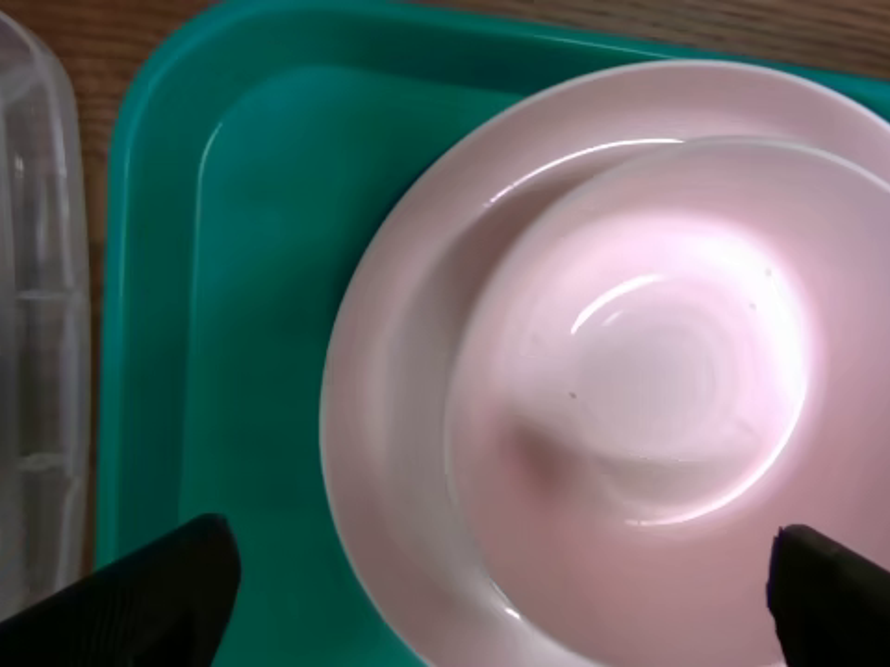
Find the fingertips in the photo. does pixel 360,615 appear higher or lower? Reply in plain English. Pixel 360,615 is lower in the photo.
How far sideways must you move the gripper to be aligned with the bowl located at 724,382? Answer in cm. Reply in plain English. I need to move sideways to line up with the bowl located at 724,382, and the move is 6.4 centimeters to the right.
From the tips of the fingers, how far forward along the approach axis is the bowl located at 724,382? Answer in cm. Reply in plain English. Depth-wise, along the approach, the bowl located at 724,382 lies in front of the fingers by 8.1 centimeters.
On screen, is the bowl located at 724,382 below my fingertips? No.
